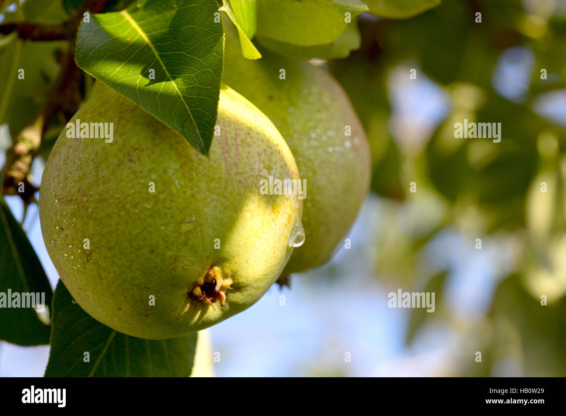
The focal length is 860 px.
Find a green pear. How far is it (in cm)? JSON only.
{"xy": [166, 216], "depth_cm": 23.2}
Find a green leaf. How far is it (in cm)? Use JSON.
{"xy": [109, 347], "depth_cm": 28.6}
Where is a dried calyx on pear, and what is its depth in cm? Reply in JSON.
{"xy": [211, 287], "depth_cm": 24.1}
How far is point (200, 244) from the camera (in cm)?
23.5
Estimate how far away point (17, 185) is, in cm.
31.0
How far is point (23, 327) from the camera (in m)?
0.297
